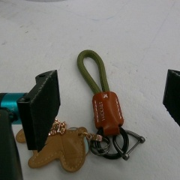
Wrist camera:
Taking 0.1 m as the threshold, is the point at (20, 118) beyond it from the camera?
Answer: No.
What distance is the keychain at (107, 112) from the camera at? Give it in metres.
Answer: 0.135 m.
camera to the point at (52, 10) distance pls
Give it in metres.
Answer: 0.248 m.
